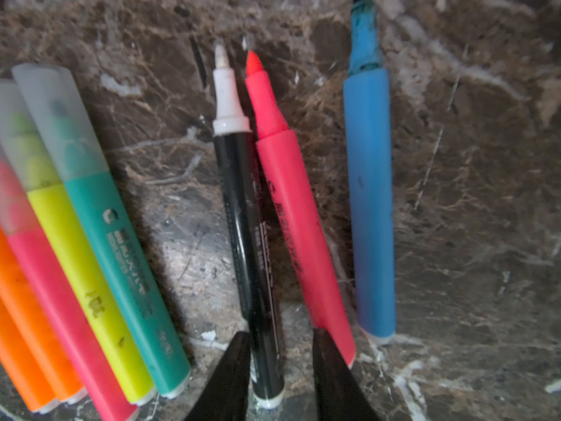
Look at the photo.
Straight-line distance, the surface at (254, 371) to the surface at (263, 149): 9 cm.
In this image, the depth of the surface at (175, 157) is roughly 10 cm.
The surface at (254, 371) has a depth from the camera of 10 cm.
